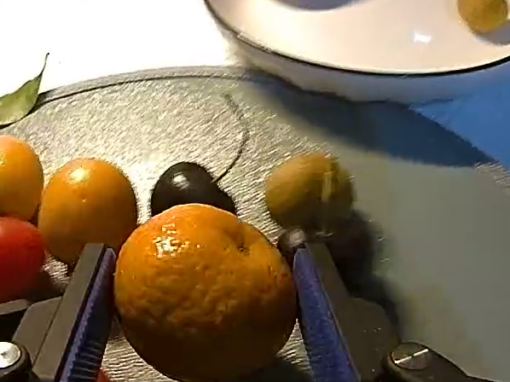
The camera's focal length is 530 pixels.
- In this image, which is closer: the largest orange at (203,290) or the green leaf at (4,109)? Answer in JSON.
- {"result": "largest orange"}
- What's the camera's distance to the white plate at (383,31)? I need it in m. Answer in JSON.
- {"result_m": 0.236}
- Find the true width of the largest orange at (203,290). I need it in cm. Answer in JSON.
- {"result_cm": 3.8}
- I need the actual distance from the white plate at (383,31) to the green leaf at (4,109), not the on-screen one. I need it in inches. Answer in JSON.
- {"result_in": 7.3}
